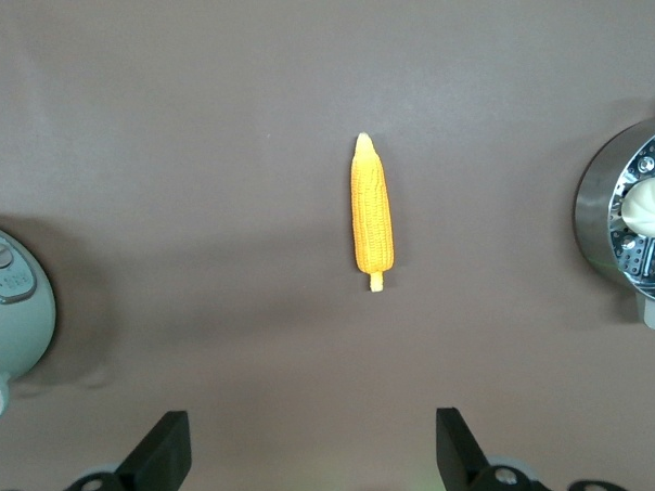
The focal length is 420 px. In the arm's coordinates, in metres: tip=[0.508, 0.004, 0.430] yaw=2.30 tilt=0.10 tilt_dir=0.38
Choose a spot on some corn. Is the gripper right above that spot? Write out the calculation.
Corn: pixel (372, 222)
Where the gripper would land: (342, 238)
Offset right in the picture ≈ 0.041 m
Offset up in the picture ≈ 0.026 m
Picture right, in the arm's axes = (cos(yaw), sin(yaw)) = (cos(2.30), sin(2.30)) = (-0.666, 0.746)
Picture up, in the arm's axes = (-sin(yaw), cos(yaw)) = (-0.746, -0.666)
Move = offset right × picture right + offset up × picture up = 0.041 × (-0.666, 0.746) + 0.026 × (-0.746, -0.666) = (-0.047, 0.013) m
Goal = tip + move = (0.508, 0.004) + (-0.047, 0.013) = (0.461, 0.017) m
Distance to move = √((-0.047)² + 0.013²) = 0.049 m
Lined up (within 0.02 m)? 0.049 ≥ 0.02, so no
